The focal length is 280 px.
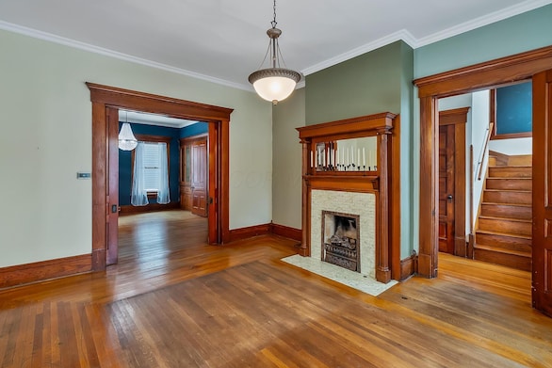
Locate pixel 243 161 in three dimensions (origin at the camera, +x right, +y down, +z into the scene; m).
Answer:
(-0.65, -0.45, 5.43)

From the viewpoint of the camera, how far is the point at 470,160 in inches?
172

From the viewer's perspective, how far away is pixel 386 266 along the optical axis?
3.42 meters

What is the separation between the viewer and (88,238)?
3.70 m

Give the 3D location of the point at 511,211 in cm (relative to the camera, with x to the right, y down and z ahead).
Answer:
(367, 42, 439)

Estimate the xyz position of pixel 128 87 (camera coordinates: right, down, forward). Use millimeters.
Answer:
(-2171, -1430, 3983)

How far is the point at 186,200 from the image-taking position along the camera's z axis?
32.0 ft

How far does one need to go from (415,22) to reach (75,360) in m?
4.50

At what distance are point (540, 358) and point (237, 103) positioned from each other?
5.07m

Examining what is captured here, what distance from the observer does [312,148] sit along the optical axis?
4367 millimetres

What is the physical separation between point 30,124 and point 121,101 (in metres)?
1.08

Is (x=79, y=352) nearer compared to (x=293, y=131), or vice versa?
(x=79, y=352)

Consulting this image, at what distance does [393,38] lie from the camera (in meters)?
3.39

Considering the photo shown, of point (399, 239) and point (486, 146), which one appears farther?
point (486, 146)

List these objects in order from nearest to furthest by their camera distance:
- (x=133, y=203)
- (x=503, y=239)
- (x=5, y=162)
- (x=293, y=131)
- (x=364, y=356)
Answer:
(x=364, y=356)
(x=5, y=162)
(x=503, y=239)
(x=293, y=131)
(x=133, y=203)

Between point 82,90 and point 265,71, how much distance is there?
276cm

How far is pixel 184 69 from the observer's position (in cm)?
447

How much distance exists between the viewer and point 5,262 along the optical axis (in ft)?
10.4

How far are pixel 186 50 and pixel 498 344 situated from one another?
4602mm

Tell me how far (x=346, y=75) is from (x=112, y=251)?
4.24m

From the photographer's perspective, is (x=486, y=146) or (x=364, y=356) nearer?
(x=364, y=356)

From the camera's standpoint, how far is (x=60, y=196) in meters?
3.48

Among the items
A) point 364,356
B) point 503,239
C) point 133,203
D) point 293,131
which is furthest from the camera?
point 133,203
